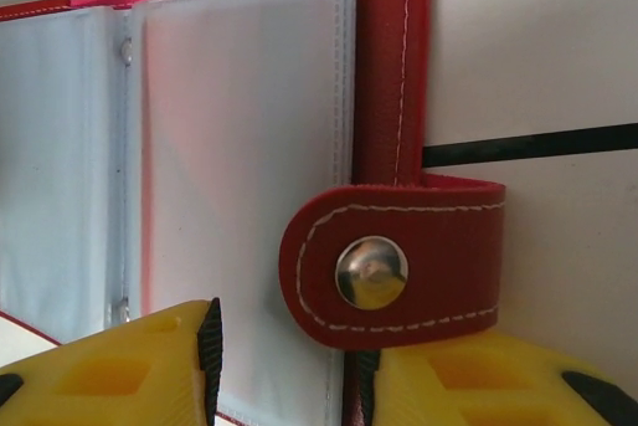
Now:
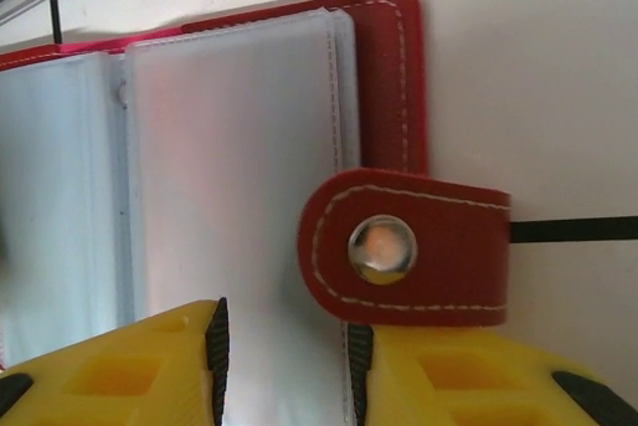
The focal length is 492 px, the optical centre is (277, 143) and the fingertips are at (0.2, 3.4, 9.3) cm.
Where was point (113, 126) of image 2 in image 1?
[114, 82]
